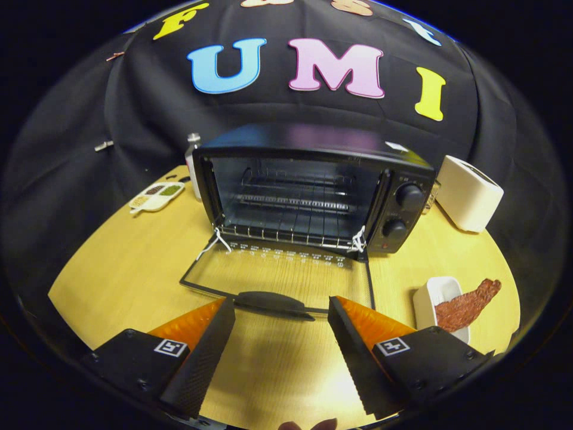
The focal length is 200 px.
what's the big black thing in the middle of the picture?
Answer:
it's a toaster oven.
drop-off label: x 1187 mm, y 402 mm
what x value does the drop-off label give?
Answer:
the x value is 1187 mm.
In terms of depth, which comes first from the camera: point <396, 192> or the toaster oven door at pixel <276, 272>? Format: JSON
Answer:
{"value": "point <396, 192>"}
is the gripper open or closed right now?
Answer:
the gripper is open.
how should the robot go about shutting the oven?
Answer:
lift the door gently by its handle
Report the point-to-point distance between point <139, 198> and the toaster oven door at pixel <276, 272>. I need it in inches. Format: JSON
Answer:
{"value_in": 19.7}
